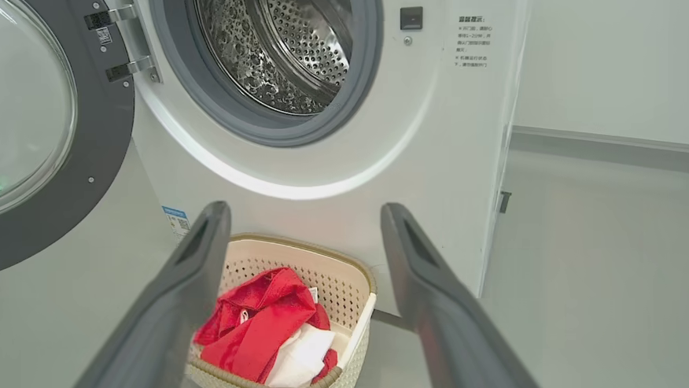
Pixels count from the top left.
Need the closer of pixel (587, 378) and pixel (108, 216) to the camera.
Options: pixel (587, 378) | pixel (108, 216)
pixel (587, 378)
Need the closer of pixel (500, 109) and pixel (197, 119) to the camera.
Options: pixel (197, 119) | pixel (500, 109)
pixel (500, 109)
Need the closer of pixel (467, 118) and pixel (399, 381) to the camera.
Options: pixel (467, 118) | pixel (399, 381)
pixel (467, 118)
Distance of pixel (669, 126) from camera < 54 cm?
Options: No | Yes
No
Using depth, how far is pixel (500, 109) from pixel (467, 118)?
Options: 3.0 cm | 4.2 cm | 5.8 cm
3.0 cm
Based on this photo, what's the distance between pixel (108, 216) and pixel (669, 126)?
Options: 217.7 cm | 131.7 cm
131.7 cm
